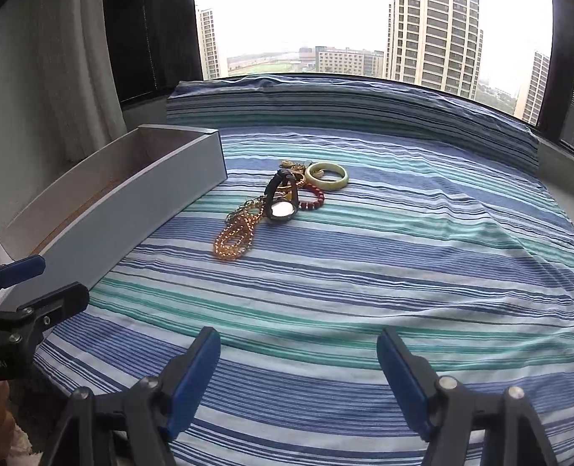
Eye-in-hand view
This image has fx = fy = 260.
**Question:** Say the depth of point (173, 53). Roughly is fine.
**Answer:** Somewhere near 73 cm.

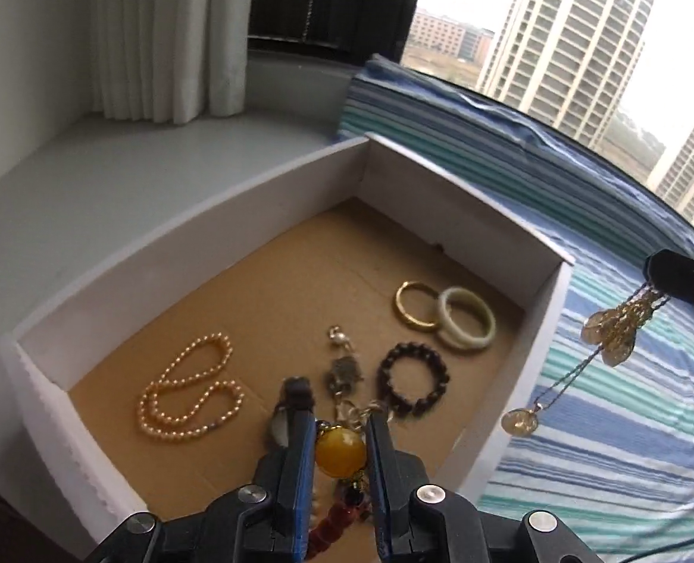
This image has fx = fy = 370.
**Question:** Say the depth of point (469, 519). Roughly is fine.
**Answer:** Somewhere near 6 cm.

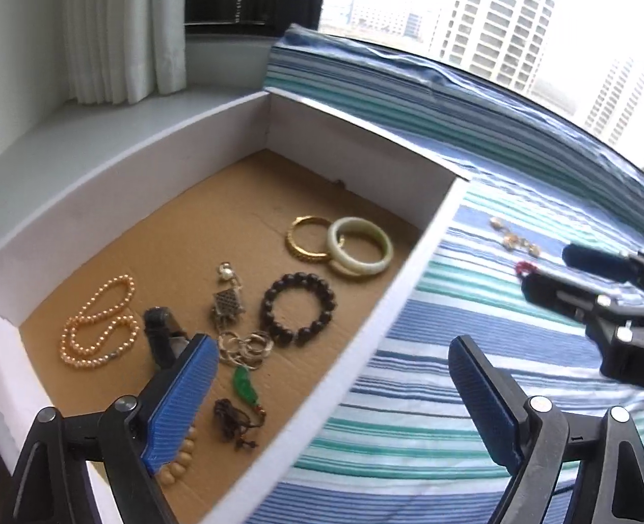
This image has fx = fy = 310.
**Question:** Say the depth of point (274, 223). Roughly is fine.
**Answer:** Somewhere near 37 cm.

